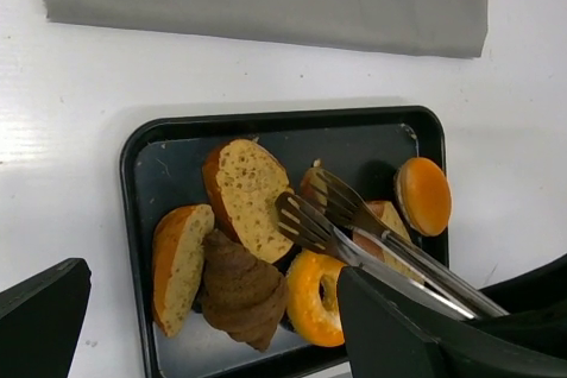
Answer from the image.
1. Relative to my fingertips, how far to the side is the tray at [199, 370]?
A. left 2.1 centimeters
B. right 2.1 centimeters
A. left 2.1 centimeters
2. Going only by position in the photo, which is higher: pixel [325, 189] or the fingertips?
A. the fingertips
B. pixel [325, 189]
B. pixel [325, 189]
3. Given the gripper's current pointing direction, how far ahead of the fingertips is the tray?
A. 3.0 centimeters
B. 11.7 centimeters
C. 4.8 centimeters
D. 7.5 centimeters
D. 7.5 centimeters
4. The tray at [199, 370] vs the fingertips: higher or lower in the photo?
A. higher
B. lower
B. lower
